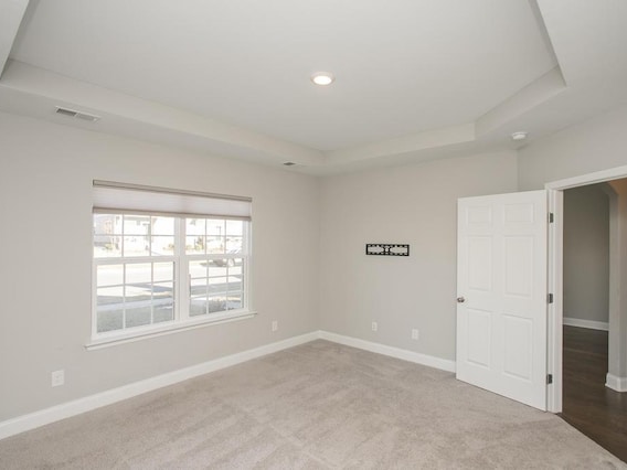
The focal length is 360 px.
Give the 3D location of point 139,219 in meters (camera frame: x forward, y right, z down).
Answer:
(3.67, -1.75, -0.16)

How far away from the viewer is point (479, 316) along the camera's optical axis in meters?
3.63

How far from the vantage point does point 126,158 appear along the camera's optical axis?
345 cm

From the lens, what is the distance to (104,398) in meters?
3.29

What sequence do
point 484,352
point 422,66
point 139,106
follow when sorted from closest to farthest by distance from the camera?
point 422,66 < point 139,106 < point 484,352

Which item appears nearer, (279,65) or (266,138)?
(279,65)

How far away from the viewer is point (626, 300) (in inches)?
135

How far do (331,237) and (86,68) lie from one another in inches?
141

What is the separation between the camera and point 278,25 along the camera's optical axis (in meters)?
1.94

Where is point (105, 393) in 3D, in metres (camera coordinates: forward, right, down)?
(3.31, -1.89, 1.44)

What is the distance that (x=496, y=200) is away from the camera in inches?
137

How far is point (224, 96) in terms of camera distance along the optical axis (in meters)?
2.92

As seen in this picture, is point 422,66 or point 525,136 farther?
point 525,136

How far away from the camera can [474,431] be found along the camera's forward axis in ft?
9.02

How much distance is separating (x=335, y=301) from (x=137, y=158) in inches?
126

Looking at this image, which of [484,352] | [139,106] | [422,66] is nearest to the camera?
[422,66]

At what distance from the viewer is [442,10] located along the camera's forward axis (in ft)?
5.81

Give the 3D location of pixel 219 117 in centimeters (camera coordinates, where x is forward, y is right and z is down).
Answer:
(341, -89, -112)

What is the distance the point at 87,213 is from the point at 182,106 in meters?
1.28

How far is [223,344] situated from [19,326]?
1926 mm

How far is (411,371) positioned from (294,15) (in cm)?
370

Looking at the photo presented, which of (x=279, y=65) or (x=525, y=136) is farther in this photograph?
(x=525, y=136)

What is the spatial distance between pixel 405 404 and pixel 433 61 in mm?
2852
